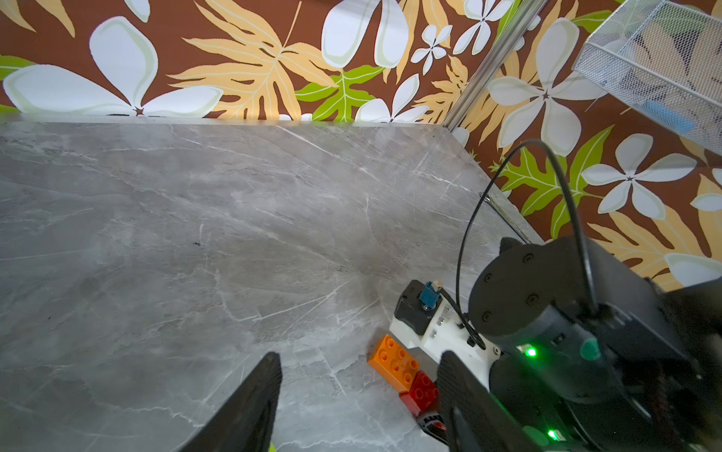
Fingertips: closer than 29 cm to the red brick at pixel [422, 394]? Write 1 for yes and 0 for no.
1
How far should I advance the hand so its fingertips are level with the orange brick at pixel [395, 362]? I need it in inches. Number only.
4.6
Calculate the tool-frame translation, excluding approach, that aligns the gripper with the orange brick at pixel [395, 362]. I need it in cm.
3.8 to the right; 16.0 down
